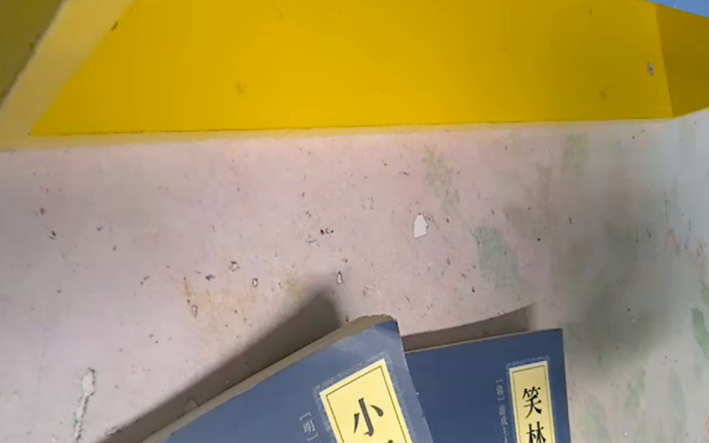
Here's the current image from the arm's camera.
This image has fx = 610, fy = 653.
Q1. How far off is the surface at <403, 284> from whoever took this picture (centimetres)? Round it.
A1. The z-distance from the camera to the surface at <403, 284> is 30 cm.

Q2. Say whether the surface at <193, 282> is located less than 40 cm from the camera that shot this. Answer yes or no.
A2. Yes

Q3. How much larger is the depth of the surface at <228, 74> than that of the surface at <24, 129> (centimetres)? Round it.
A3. From the camera, the surface at <228, 74> is more distant than the surface at <24, 129> by 7 cm.

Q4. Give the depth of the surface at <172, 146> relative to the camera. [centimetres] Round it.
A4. As far as I can tell, the surface at <172, 146> is 23 cm from the camera.

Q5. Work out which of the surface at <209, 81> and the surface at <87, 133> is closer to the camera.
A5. In this photo, of the surface at <209, 81> and the surface at <87, 133>, the one closer to the camera is the surface at <87, 133>.

